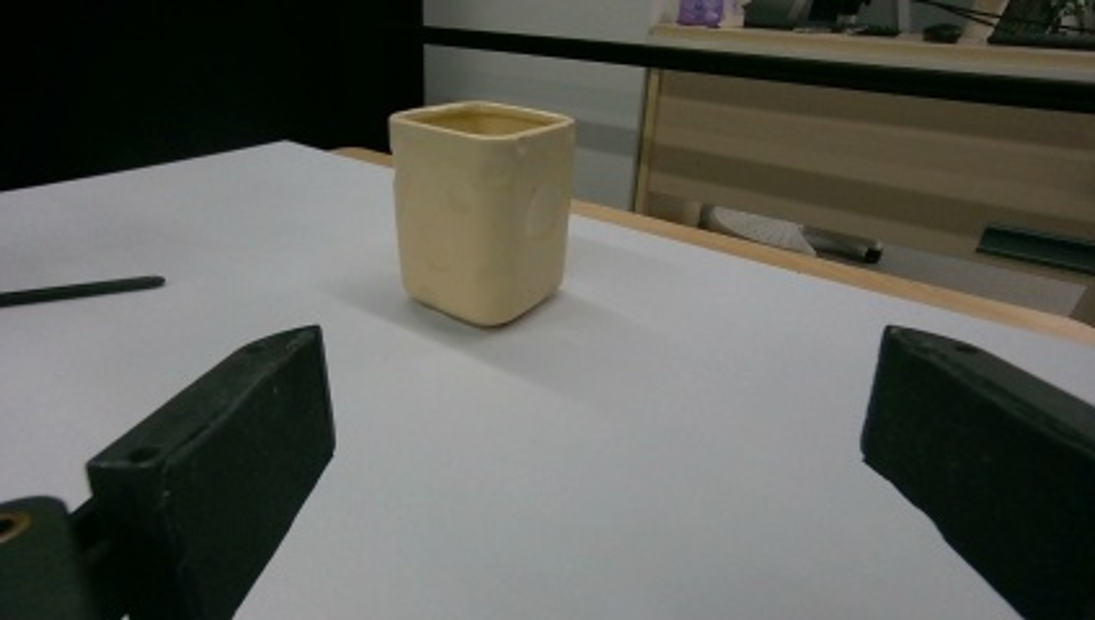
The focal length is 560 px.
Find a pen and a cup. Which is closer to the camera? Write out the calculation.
Pen: pixel (81, 290), depth ≈ 33.3 cm
Cup: pixel (484, 213), depth ≈ 27.9 cm
Comparison: 27.9 < 33.3
Answer: cup
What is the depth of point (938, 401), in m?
0.07
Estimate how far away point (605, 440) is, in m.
0.24
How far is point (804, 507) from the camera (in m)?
0.21
